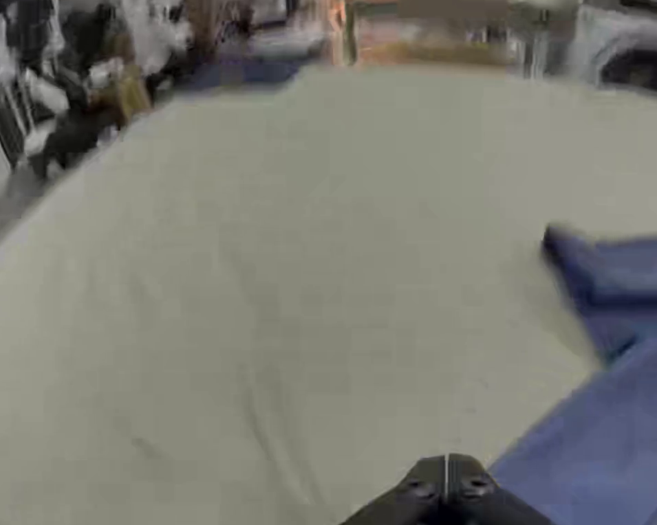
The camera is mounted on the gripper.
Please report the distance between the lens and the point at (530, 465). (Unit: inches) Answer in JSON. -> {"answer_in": 7.3}
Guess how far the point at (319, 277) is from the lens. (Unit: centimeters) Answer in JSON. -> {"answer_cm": 33.9}
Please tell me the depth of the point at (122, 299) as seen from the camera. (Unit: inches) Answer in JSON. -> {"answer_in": 14.2}
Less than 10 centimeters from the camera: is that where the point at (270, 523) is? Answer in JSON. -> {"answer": false}
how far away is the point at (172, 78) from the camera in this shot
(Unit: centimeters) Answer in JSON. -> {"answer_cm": 306.3}
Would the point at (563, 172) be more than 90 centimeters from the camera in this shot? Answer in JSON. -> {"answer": false}
